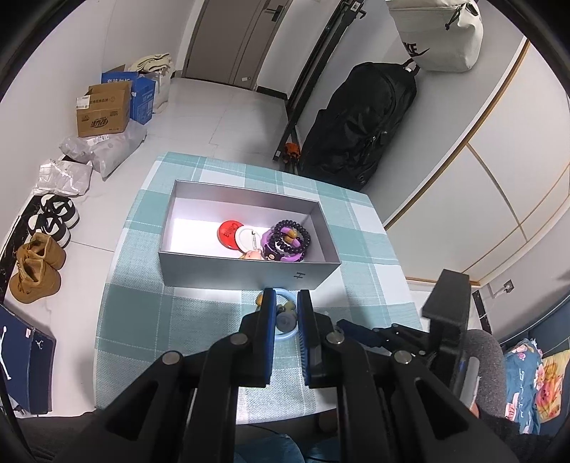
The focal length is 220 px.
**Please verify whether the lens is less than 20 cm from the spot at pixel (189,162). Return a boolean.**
False

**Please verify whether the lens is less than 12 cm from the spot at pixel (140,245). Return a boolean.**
False

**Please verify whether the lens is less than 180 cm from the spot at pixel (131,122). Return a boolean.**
True

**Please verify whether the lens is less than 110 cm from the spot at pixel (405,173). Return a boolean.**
True

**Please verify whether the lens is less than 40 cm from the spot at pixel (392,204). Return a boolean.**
False

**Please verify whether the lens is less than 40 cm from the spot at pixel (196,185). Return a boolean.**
True

